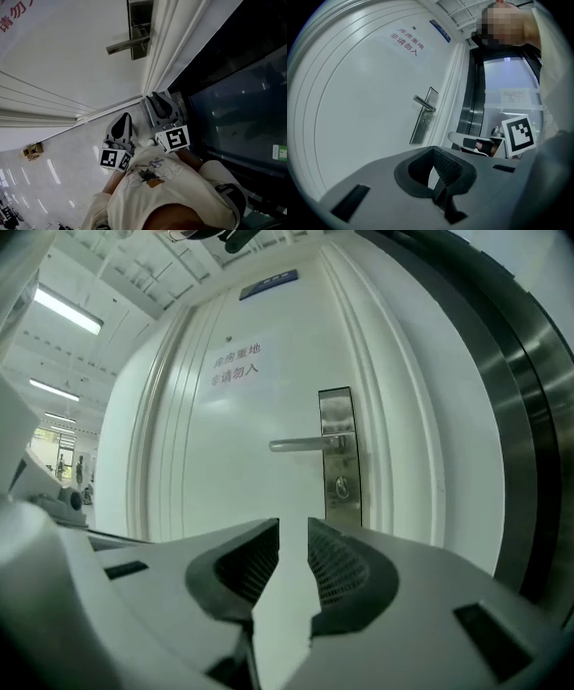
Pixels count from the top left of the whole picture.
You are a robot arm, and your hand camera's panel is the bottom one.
> The lock plate @ (340, 457) to the red-lettered notice @ (235, 361), how far (centimetres)?
Roughly 43.7 cm
> how far away is the handle @ (309, 444) from the camera in this shot
Use centimetres.
Roughly 25.6 cm
> Out of the red-lettered notice @ (235, 361) and the lock plate @ (340, 457), which one is the farther away?
The red-lettered notice
> The spot at pixel (384, 345) or the spot at pixel (275, 383), farther from camera?
The spot at pixel (275, 383)
